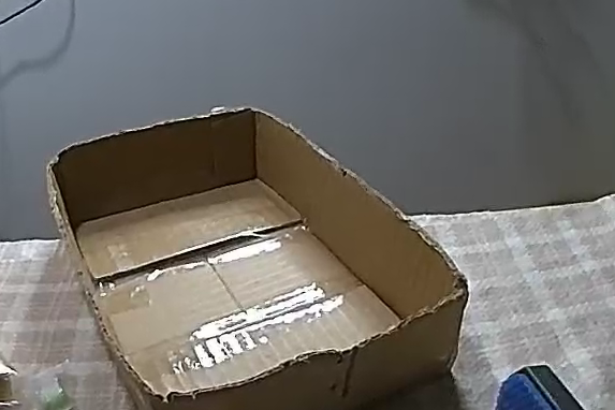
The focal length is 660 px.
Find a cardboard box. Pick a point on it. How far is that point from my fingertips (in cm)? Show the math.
Where the fingertips would meet: pixel (224, 360), depth ≈ 12.9 cm
Cardboard box: pixel (265, 296), depth ≈ 39.6 cm
Ahead = object depth − fingertip depth = 39.6 − 12.9 = 26.7 cm
Right of the fingertips ≈ 2.7 cm
Down from the fingertips ≈ 3.5 cm
Straight-line distance = √(ahead² + right² + down²) = √(26.7² + 2.7² + 3.5²) = 27.1 cm
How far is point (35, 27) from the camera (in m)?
0.79
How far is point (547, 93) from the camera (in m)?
0.81
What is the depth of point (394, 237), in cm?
36.3
